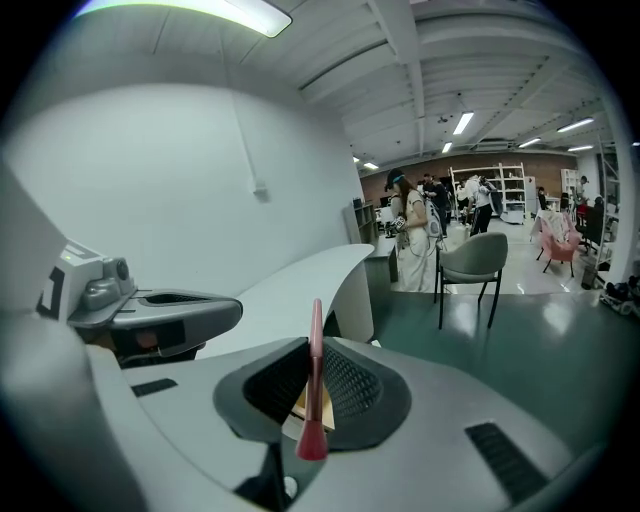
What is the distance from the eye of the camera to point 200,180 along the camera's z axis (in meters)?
0.62

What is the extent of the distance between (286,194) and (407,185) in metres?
1.18

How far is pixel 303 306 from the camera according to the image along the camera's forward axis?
1.757ft

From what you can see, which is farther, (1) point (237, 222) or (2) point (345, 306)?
(2) point (345, 306)

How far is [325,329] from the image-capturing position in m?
1.40

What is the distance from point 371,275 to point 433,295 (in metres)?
0.72

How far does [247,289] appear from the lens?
844 mm

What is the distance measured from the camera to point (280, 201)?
104.6 centimetres

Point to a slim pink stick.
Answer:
[315, 371]

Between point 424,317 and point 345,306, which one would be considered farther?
point 424,317

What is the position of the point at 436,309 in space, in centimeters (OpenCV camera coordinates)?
(110.0, 43.4, 115.9)

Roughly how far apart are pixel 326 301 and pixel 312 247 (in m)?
0.83

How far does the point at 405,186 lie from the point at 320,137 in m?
1.09

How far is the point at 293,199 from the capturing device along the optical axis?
114.1 centimetres

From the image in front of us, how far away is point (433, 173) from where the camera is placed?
3.84 meters

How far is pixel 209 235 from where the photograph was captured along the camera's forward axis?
68.4 centimetres

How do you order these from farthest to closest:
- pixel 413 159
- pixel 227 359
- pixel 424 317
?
pixel 413 159, pixel 424 317, pixel 227 359

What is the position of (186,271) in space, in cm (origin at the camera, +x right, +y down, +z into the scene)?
(-62.8, 4.3, 59.4)
